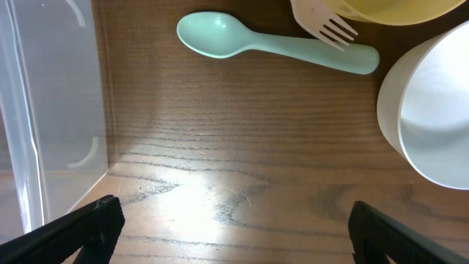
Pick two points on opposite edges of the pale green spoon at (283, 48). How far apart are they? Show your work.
Real span ≈ 15.9 cm
Opposite edges: (178, 27), (376, 67)
Span in pixels = sqrt((376 - 178)^2 + (67 - 27)^2) = 202 px
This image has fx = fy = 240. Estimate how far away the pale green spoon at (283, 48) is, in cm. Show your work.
Distance = focal length * real span / span in pixels = 240 * 15.9 / 202 = 18.9 cm
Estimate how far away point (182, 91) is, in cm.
19.9
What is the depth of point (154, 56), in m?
0.192
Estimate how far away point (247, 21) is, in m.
0.186
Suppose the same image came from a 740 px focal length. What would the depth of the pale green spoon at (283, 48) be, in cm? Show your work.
Distance = focal length * real span / span in pixels = 740 * 15.9 / 202 = 58.2 cm
